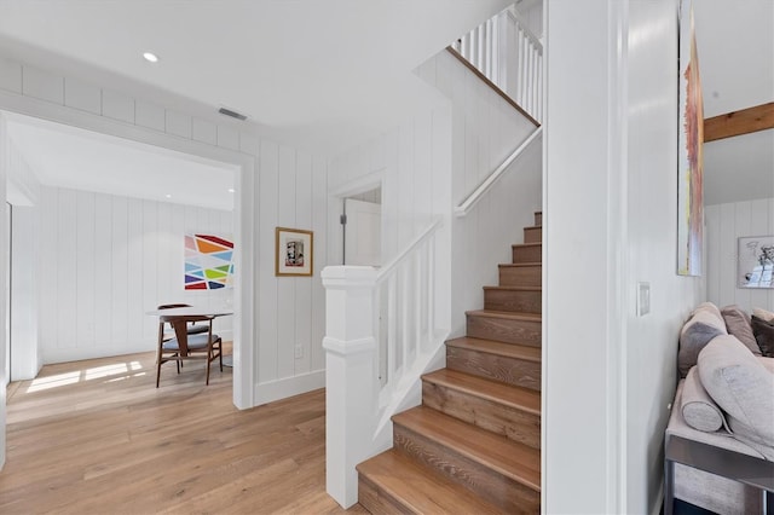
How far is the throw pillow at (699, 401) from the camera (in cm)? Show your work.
Endpoints: (689, 370), (722, 429)
Actual size ≈ 25.3 cm
Size in pixels = √((722 - 689)² + (429 - 370)²) = 68 px
Focal length ≈ 340 px
Distance = focal length × actual size / size in pixels = 340 × 25.3 / 68 = 126.5 cm
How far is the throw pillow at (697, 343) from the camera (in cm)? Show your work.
Endpoints: (722, 330), (680, 377)
Actual size ≈ 34.7 cm
Size in pixels = √((722 - 680)² + (377 - 330)²) = 63 px
Distance = focal length × actual size / size in pixels = 340 × 34.7 / 63 = 187.3 cm
